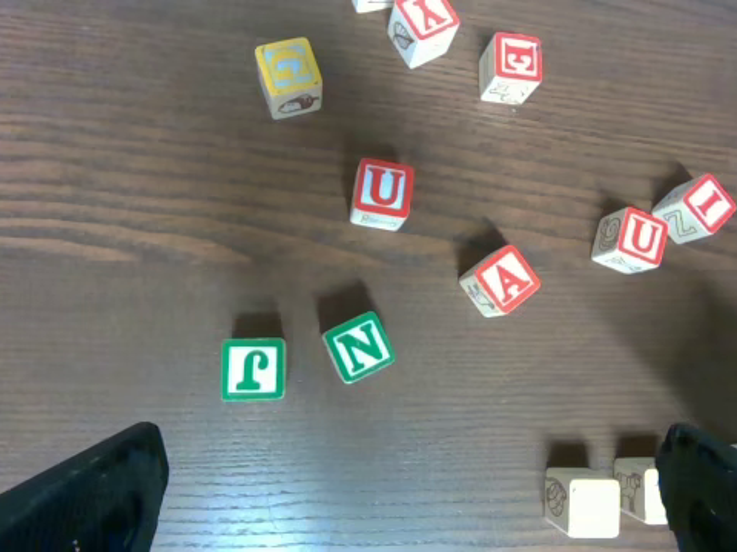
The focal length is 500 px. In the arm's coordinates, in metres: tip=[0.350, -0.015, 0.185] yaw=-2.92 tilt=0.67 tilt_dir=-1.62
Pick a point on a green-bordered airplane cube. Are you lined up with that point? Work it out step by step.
Green-bordered airplane cube: at (358, 344)
Going straight down, the gripper lands at: (332, 395)
Offset right in the picture ≈ 0.010 m
Offset up in the picture ≈ 0.027 m
Picture right, in the arm's axes = (cos(yaw), sin(yaw)) = (cos(-2.92), sin(-2.92)) = (-0.976, -0.220)
Picture up, in the arm's axes = (-sin(yaw), cos(yaw)) = (0.220, -0.976)
Move = offset right * picture right + offset up * picture up = 0.010 * (-0.976, -0.220) + 0.027 * (0.220, -0.976) = (-0.004, -0.029) m
Target = tip + move = (0.350, -0.015) + (-0.004, -0.029) = (0.346, -0.044) m
Distance to move = sqrt((-0.004)^2 + (-0.029)^2) = 0.029 m
Lined up (within 0.02 m)? 0.029 >= 0.02, so no
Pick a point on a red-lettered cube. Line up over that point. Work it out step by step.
Red-lettered cube: at (501, 282)
Going straight down, the gripper lands at: (332, 395)
Offset right in the picture ≈ 0.089 m
Offset up in the picture ≈ 0.063 m
Picture right, in the arm's axes = (cos(yaw), sin(yaw)) = (cos(-2.92), sin(-2.92)) = (-0.976, -0.220)
Picture up, in the arm's axes = (-sin(yaw), cos(yaw)) = (0.220, -0.976)
Move = offset right * picture right + offset up * picture up = 0.089 * (-0.976, -0.220) + 0.063 * (0.220, -0.976) = (-0.073, -0.081) m
Target = tip + move = (0.350, -0.015) + (-0.073, -0.081) = (0.277, -0.096) m
Distance to move = sqrt((-0.073)^2 + (-0.081)^2) = 0.109 m
Lined up already (within 0.02 m)? 0.109 >= 0.02, so no
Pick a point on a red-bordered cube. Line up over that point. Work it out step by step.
Red-bordered cube: at (512, 62)
Going straight down, the gripper lands at: (332, 395)
Offset right in the picture ≈ 0.098 m
Offset up in the picture ≈ 0.199 m
Picture right, in the arm's axes = (cos(yaw), sin(yaw)) = (cos(-2.92), sin(-2.92)) = (-0.976, -0.220)
Picture up, in the arm's axes = (-sin(yaw), cos(yaw)) = (0.220, -0.976)
Move = offset right * picture right + offset up * picture up = 0.098 * (-0.976, -0.220) + 0.199 * (0.220, -0.976) = (-0.052, -0.216) m
Target = tip + move = (0.350, -0.015) + (-0.052, -0.216) = (0.298, -0.231) m
Distance to move = sqrt((-0.052)^2 + (-0.216)^2) = 0.222 m
Lined up already (within 0.02 m)? 0.222 >= 0.02, so no
